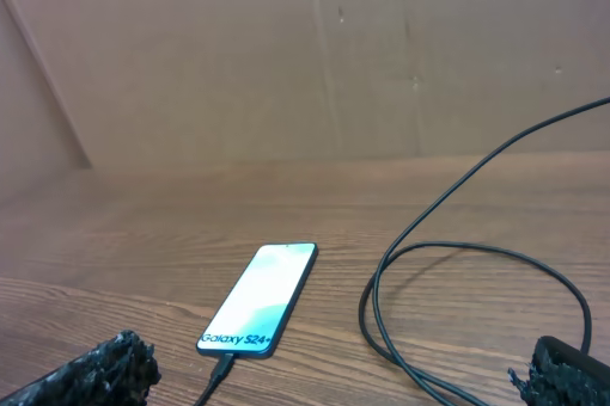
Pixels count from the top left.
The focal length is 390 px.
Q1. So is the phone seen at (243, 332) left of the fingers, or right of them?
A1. left

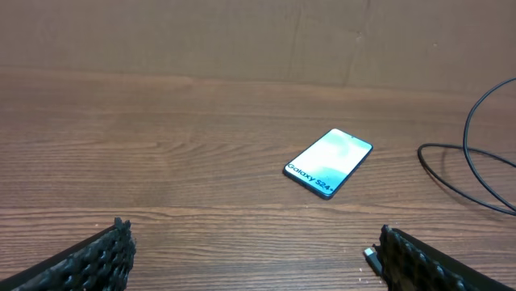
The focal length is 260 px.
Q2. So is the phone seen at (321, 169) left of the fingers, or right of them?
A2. right

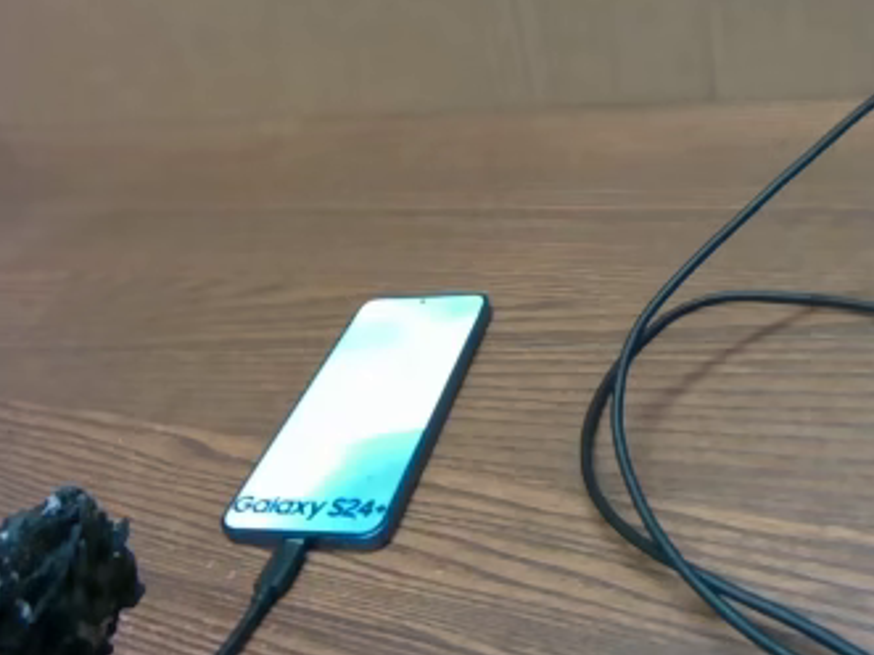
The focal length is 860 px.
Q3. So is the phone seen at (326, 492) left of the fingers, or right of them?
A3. left

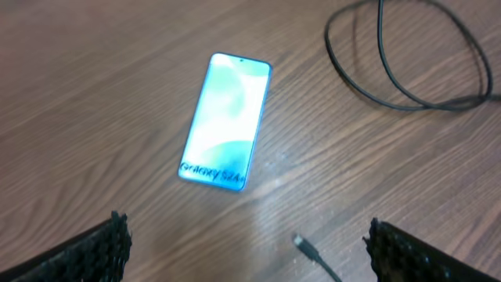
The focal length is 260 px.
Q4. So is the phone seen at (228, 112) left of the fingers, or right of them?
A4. left

